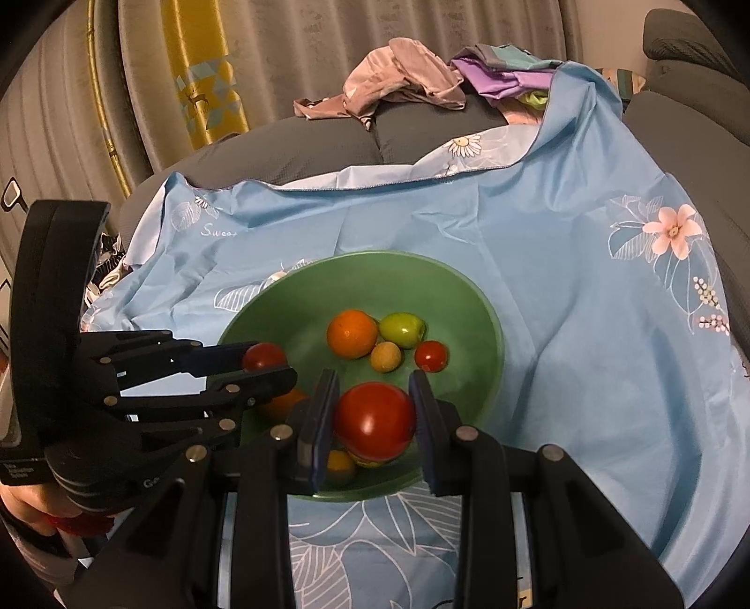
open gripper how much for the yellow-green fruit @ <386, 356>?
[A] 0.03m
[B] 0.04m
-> A
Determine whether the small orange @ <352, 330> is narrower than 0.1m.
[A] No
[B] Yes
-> B
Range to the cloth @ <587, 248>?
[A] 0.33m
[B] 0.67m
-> A
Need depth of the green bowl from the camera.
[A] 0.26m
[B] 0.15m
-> A
